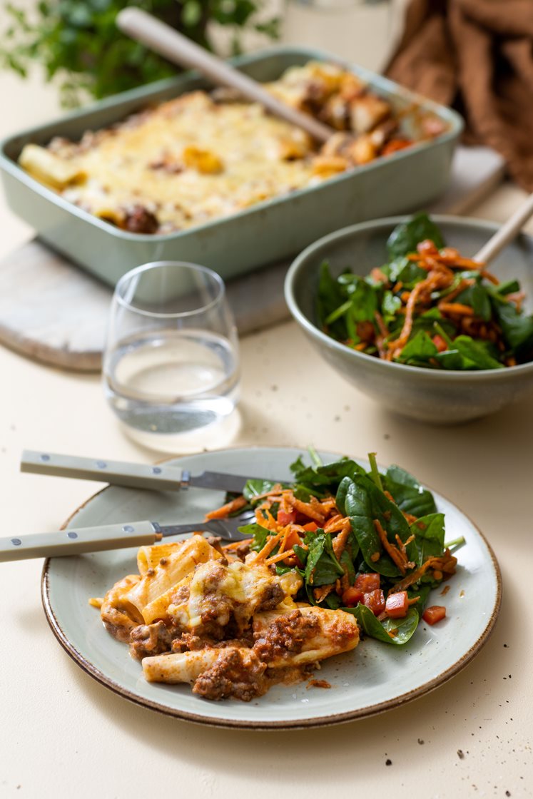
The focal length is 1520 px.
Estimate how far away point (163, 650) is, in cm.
82.2
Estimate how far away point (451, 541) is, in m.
0.898
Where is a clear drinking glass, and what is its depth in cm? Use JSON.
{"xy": [173, 357], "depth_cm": 108.2}
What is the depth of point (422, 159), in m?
1.287
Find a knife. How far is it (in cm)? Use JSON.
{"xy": [128, 472], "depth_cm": 93.3}
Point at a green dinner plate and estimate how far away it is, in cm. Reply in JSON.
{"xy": [282, 703], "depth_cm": 80.2}
